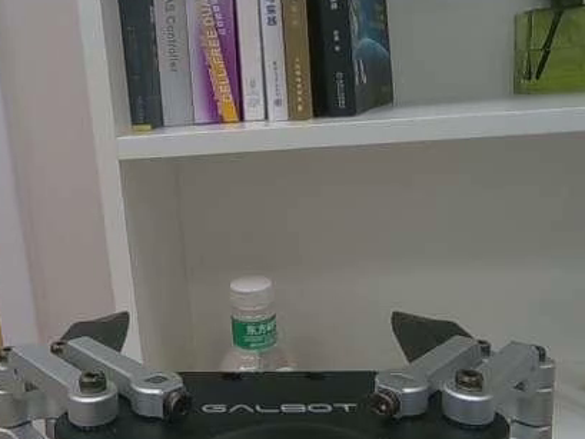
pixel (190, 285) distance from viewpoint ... 718 millimeters.
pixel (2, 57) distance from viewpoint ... 646 millimeters.
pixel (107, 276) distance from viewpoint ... 722 millimeters.
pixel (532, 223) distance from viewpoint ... 708 millimeters.
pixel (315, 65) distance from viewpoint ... 482 millimeters.
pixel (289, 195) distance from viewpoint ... 692 millimeters.
